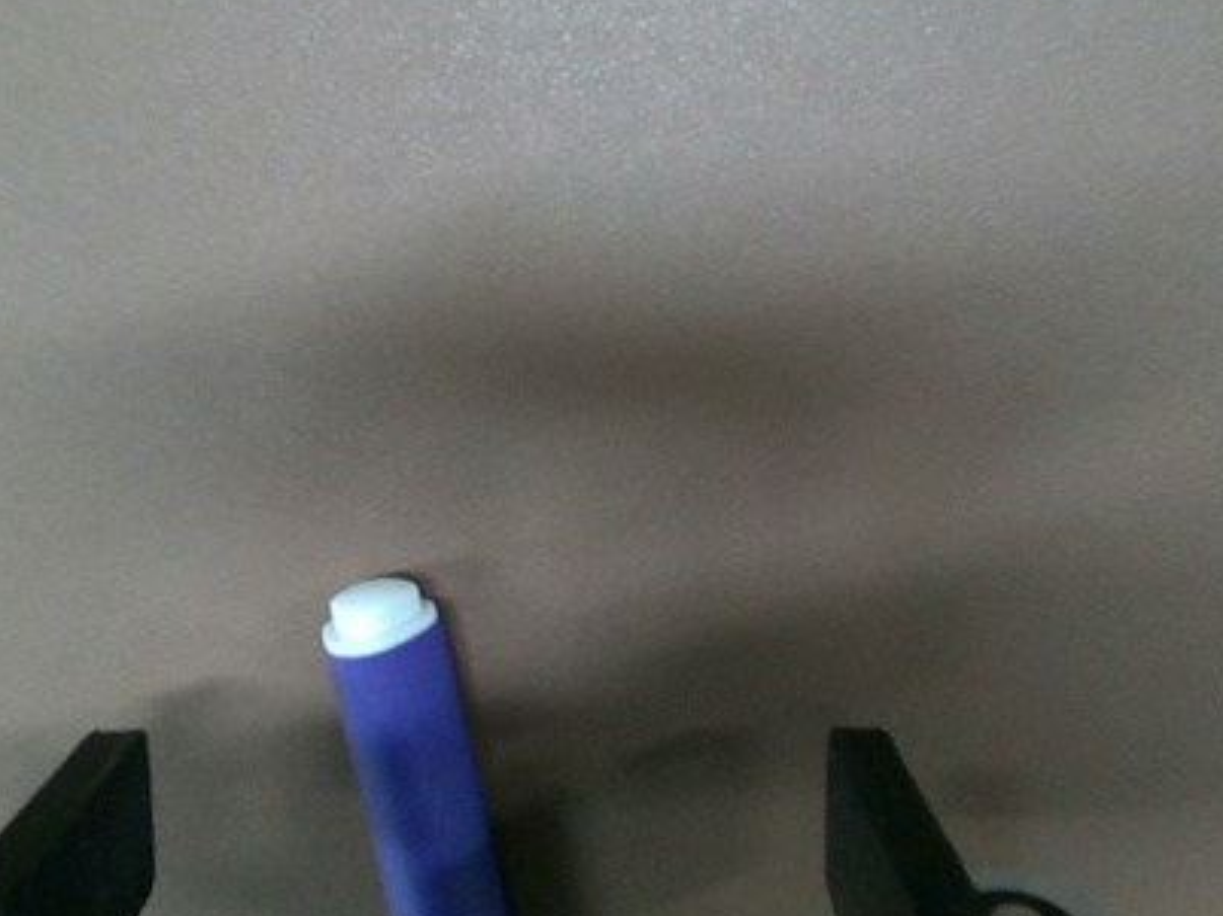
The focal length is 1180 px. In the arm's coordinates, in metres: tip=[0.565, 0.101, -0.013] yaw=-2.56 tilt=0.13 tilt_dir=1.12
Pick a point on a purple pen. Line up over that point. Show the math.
Purple pen: at (424, 814)
Where the gripper would land: (489, 760)
Gap right in the image ≈ -0.006 m
Gap up in the image ≈ -0.001 m
Image right, in the arm's axes = (cos(yaw), sin(yaw)) = (cos(-2.56), sin(-2.56)) = (-0.836, -0.549)
Image up, in the arm's axes = (-sin(yaw), cos(yaw)) = (0.549, -0.836)
Move = gap right × image right + gap up × image up = -0.006 × (-0.836, -0.549) + (-0.001) × (0.549, -0.836) = (0.004, 0.004) m
Goal = tip + move = (0.565, 0.101) + (0.004, 0.004) = (0.569, 0.105) m
Distance to move = √(0.004² + 0.004²) = 0.006 m
Lined up before the move (within 0.02 m)? 0.006 < 0.02, so yes
